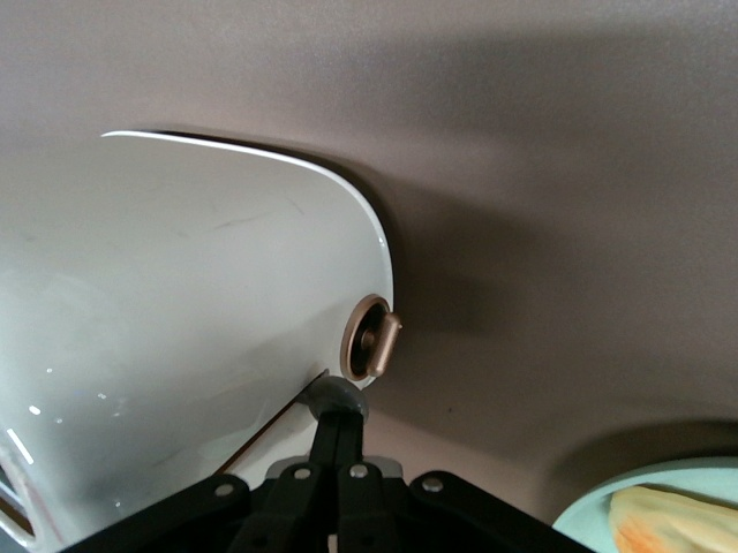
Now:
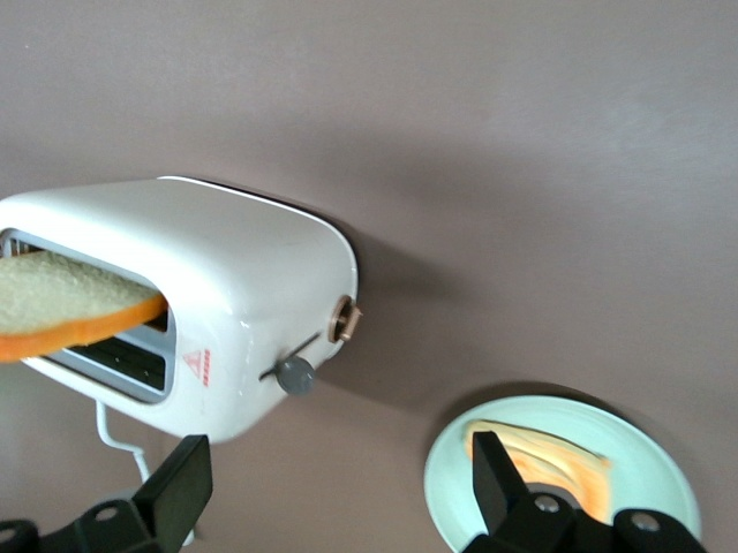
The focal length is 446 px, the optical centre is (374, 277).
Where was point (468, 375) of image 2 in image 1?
[614, 412]
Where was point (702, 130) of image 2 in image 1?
out of view
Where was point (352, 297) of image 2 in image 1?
[384, 296]
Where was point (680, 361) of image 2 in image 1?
out of view
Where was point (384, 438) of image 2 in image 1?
hidden
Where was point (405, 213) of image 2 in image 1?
[463, 128]
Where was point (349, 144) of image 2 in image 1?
[344, 16]
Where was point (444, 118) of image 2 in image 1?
out of view
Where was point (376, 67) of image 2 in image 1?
out of view
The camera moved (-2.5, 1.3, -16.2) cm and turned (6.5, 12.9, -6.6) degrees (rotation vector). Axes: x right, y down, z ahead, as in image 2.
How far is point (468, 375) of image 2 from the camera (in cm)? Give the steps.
Match in image 1: (614, 412)
Lens distortion: small
Without the rotation = (614, 412) rotated by (-6.5, -12.9, 6.6) degrees = (485, 476)
Disparity in y = 476 - 375 = 101 px
Pixels from centre = 476 - 277 = 199 px
Depth = (focal length * move down - pixels from centre * move ahead) / disparity = (446 * 1.3 - 199 * (-16.2)) / 101 = (579.8 - (-3223.8)) / 101 = 3803.6 / 101 = 37.7 cm
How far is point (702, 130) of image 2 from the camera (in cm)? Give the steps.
Match in image 1: out of view, so can't triangulate
Depth ~ 28.0 cm
